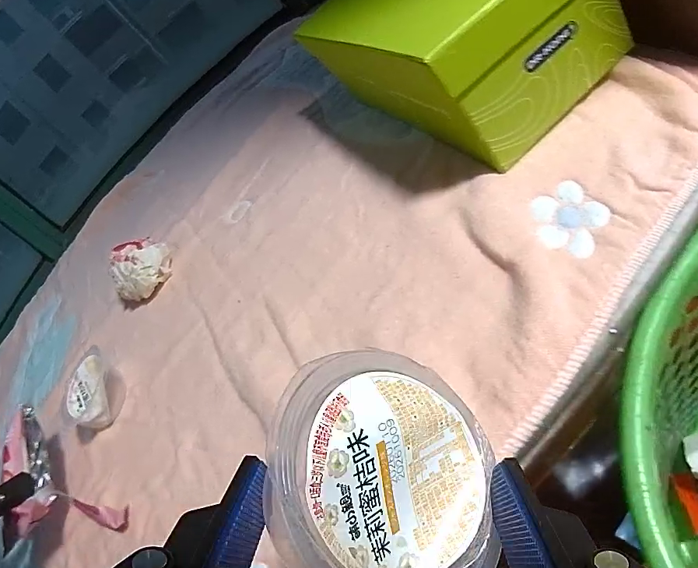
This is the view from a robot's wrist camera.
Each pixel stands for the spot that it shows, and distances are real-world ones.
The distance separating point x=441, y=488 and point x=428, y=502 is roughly 0.5 cm.
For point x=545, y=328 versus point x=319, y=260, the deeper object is point x=319, y=260.
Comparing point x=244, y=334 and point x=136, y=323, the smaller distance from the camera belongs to point x=244, y=334.
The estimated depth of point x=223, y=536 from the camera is 8.1 cm.
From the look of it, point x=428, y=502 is 10.8 cm from the camera.
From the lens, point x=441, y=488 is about 11.1 cm away.
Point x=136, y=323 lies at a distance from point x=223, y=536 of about 36.6 cm.
